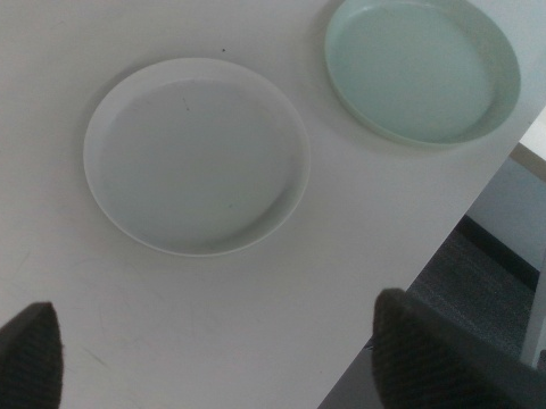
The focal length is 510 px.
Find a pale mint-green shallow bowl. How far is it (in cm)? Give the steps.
Position in the image: (422, 60)
Opposite edges: (329, 72), (519, 72)
Span in pixels = 519 - 329 = 190 px
Physical span ≈ 18.5 cm
Distance = focal length * physical span / span in pixels = 510 * 18.5 / 190 = 49.7 cm
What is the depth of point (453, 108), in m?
0.501
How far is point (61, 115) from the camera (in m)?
0.480
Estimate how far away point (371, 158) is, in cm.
47.4
